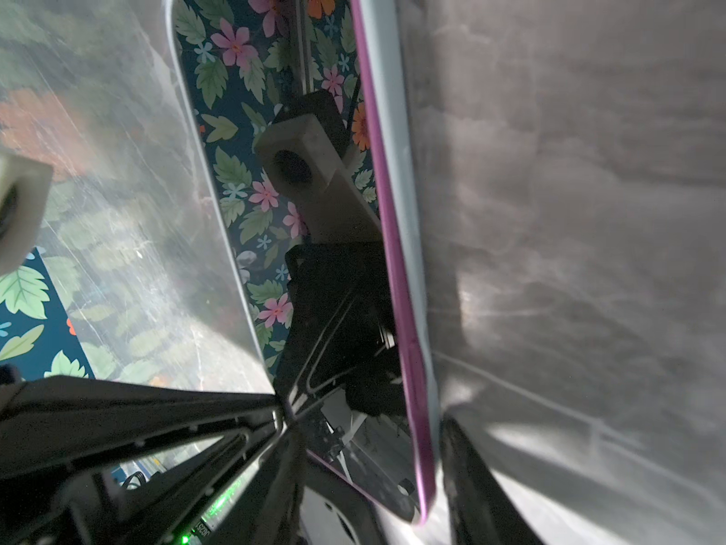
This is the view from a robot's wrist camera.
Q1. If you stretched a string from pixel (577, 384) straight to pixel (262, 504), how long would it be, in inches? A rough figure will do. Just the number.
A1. 3

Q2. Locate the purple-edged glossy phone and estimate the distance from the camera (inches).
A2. (404, 330), 3 in

